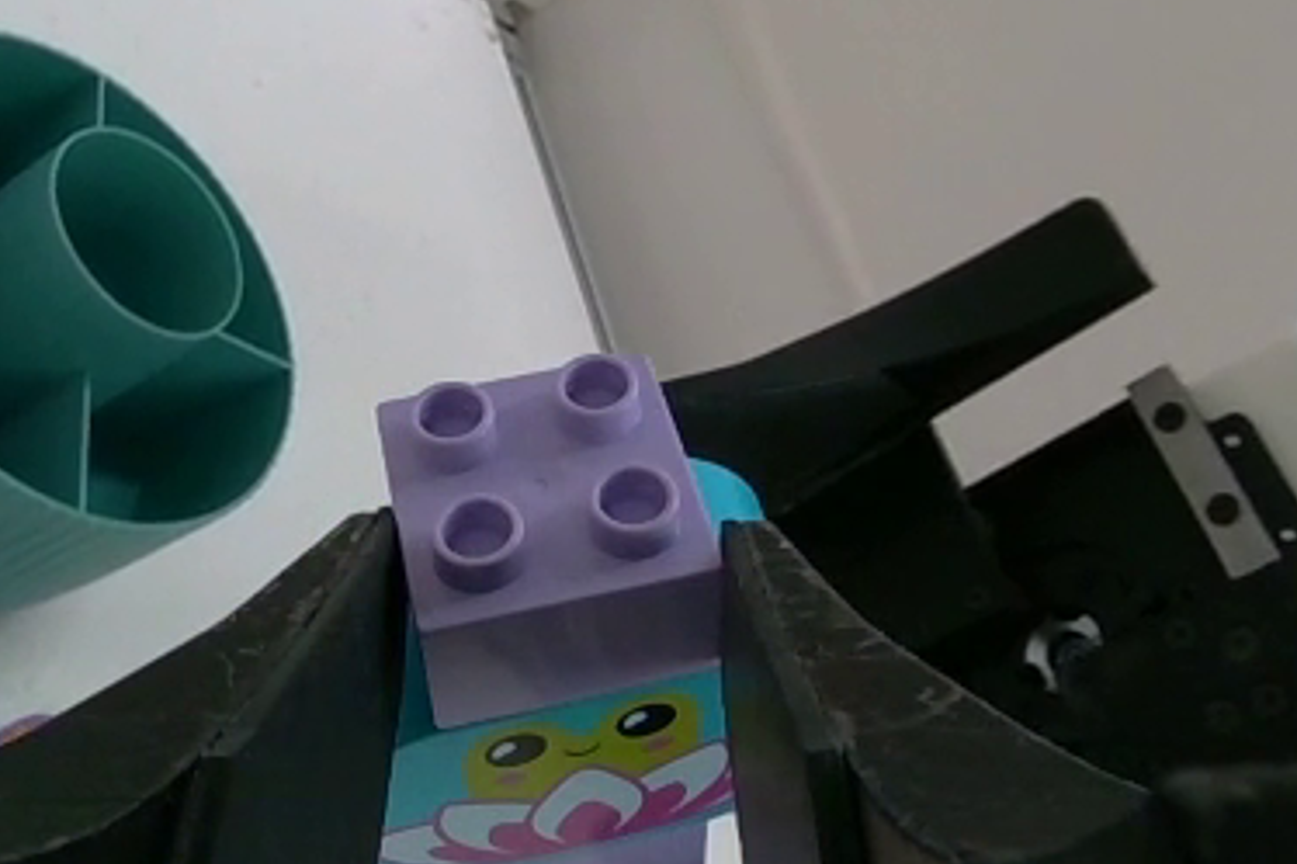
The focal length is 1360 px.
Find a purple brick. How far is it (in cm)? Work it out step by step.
Location: (556, 539)
Edges: (526, 375), (586, 695)
Apparent span = √((586 − 526)² + (695 − 375)²) = 326 px
Real span ≈ 3.6 cm
Distance from the camera = focal length × real span / apparent span = 1360 × 3.6 / 326 = 15.0 cm
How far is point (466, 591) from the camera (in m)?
0.14
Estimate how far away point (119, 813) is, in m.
0.07
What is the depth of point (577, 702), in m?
0.15
